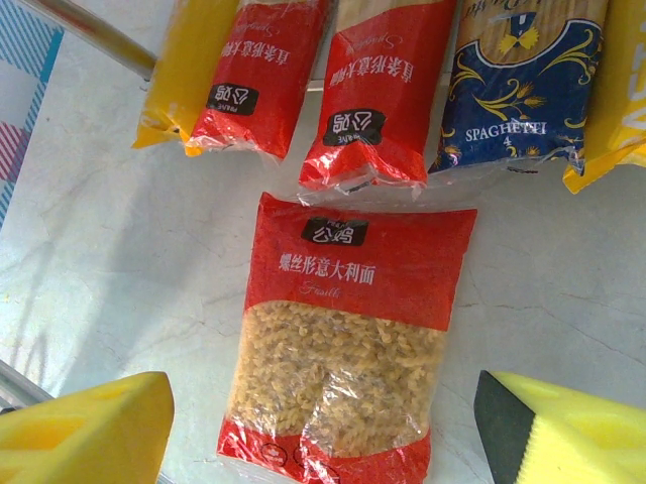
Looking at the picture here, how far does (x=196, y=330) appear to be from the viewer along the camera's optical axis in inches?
15.33

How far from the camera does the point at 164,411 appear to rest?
0.089m

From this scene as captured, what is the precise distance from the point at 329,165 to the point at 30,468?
20.8cm

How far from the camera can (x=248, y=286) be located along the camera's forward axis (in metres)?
0.324

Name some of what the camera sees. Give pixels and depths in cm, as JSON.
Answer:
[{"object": "thin shelf leg", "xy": [92, 34], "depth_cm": 32.2}]

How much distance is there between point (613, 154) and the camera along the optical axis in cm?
18.8

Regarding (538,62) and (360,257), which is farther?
(360,257)

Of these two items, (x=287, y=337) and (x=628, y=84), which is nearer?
(x=628, y=84)

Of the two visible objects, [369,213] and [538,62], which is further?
[369,213]

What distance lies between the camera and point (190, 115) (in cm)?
31.5

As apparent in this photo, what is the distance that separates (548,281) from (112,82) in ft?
1.829

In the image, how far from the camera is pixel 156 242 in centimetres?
43.5

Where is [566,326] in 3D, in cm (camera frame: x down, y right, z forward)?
(5.4, 16.1, 25.4)

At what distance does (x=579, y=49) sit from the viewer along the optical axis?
0.616 feet

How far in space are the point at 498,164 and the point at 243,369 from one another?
23.1 centimetres

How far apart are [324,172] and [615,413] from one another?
0.199 metres

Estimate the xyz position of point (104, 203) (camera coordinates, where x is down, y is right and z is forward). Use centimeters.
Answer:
(-5.0, -26.5, 48.8)

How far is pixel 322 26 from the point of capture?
0.947 ft
